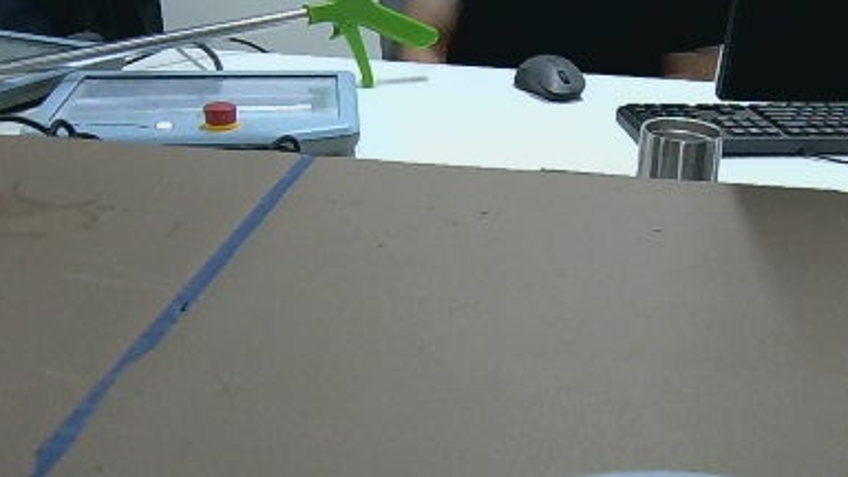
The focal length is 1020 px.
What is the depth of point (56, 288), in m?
0.476
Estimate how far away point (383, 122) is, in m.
1.085
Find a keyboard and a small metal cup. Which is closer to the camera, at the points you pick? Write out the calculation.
Keyboard: pixel (751, 126), depth ≈ 109.3 cm
Small metal cup: pixel (679, 149), depth ≈ 69.3 cm
Compare the depths: 69.3 < 109.3
Answer: small metal cup
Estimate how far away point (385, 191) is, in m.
0.619
